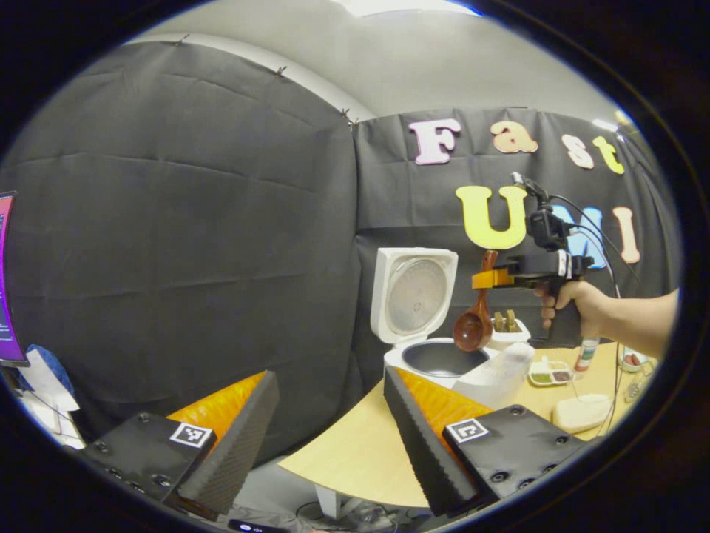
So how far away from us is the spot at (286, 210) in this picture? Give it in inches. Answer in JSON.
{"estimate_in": 34.9}
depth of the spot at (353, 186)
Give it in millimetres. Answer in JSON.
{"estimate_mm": 1264}
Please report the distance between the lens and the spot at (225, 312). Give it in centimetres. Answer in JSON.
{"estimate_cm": 67.1}
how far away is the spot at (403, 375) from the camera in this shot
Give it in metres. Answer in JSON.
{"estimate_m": 0.136}
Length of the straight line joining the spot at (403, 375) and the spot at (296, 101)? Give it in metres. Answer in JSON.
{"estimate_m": 1.341}
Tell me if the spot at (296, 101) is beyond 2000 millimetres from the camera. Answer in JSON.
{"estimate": false}
